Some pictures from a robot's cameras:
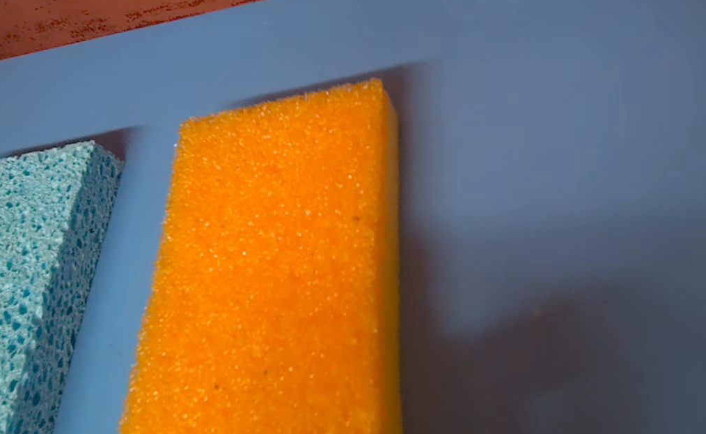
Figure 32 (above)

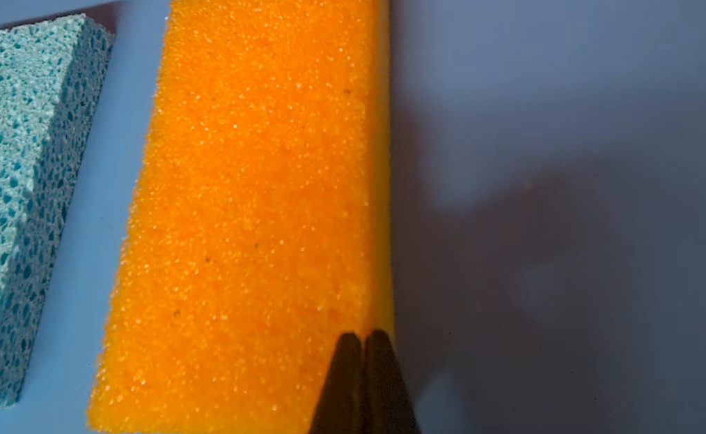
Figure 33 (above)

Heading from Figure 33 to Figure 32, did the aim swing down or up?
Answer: Up.
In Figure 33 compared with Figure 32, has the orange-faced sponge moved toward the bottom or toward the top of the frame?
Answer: Toward the top.
